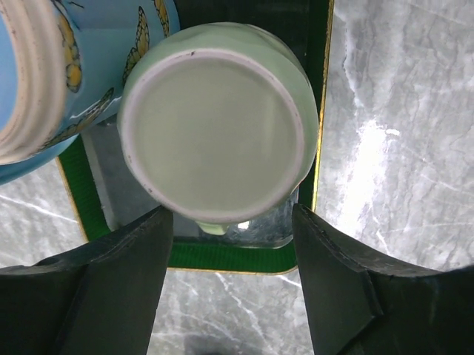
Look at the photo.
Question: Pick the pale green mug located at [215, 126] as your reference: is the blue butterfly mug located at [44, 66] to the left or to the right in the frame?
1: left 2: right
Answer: 1

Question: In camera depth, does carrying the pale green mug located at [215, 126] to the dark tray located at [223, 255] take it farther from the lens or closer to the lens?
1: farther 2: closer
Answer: 1

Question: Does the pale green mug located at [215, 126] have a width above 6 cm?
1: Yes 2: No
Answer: 1

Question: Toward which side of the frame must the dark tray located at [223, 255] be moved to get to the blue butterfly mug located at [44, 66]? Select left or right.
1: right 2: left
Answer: 2

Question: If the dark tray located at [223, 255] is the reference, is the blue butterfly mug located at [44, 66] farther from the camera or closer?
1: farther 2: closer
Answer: 2

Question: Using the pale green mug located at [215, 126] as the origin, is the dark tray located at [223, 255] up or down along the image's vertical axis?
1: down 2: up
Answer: 1

